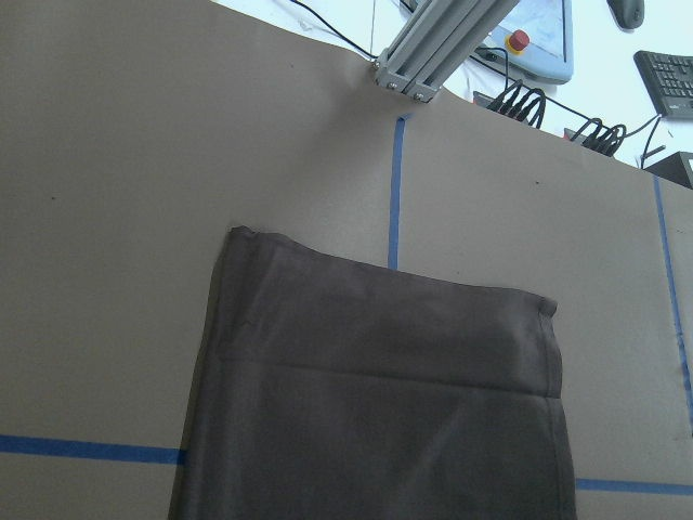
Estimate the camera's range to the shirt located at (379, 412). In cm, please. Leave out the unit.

41.8

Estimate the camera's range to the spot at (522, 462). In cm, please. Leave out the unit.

45.8

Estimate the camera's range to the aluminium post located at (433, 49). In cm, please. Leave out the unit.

47.6

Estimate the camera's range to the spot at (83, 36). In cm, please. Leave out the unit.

41.6

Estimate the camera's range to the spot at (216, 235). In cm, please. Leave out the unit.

41.0

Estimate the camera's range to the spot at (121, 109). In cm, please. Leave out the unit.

41.0

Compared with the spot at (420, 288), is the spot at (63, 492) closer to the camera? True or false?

true

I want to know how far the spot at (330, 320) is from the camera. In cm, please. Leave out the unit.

42.6

